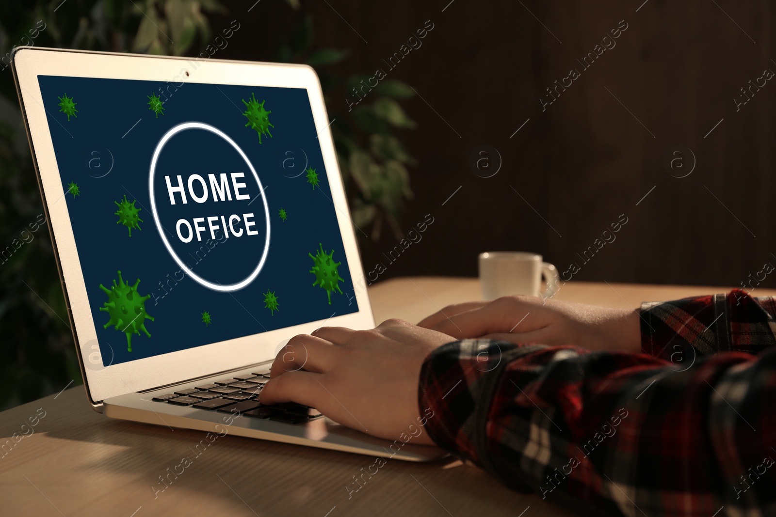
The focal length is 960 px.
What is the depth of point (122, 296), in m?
0.60
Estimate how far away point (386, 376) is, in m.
0.53
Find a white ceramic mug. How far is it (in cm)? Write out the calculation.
Position in the image: (516, 274)
Endpoints: (479, 271), (559, 278)
Size in the image = √((559 − 479)² + (278 − 271)²) = 80 px
Physical size ≈ 8.0 cm
Distance from the camera = focal length × physical size ÷ size in the image = 960 × 8.0 ÷ 80 = 96.0 cm
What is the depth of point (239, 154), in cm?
69.6
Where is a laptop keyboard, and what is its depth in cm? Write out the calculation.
Position in the image: (238, 400)
Endpoints: (154, 397), (320, 414)
Size in the image = √((320 − 154)² + (414 − 397)²) = 167 px
Physical size ≈ 10.1 cm
Distance from the camera = focal length × physical size ÷ size in the image = 960 × 10.1 ÷ 167 = 58.1 cm
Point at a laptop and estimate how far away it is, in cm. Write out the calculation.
Position in the image: (196, 233)
Endpoints: (106, 54), (299, 444)
Size in the image = √((299 − 106)² + (444 − 54)²) = 435 px
Physical size ≈ 29.2 cm
Distance from the camera = focal length × physical size ÷ size in the image = 960 × 29.2 ÷ 435 = 64.4 cm
